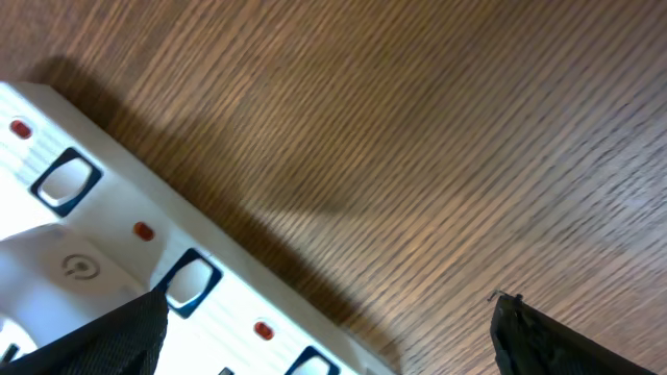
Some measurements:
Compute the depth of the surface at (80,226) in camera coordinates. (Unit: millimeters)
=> Roughly 113 mm.
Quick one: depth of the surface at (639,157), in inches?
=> Close to 4.4 in.
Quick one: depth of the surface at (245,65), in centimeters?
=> It's about 12.1 cm away.
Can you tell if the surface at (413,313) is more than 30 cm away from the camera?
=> No
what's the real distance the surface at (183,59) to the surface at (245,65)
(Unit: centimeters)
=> I get 2.3 cm.
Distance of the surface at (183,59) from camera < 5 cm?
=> No
